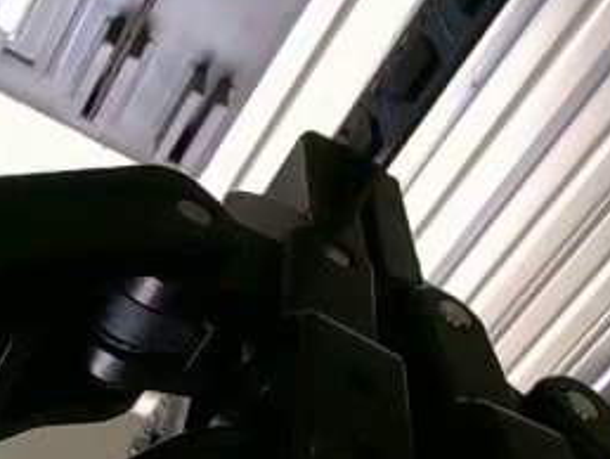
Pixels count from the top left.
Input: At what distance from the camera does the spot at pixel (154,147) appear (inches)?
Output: About 14.6 inches
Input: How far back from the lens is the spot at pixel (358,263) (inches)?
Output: About 4.7 inches
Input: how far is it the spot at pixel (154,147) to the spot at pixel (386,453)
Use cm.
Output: About 29.8 centimetres
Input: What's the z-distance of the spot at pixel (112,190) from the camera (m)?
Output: About 0.106 metres
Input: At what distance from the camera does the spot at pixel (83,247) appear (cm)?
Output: About 9.5 centimetres
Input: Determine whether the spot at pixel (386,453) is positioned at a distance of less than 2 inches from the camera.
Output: No
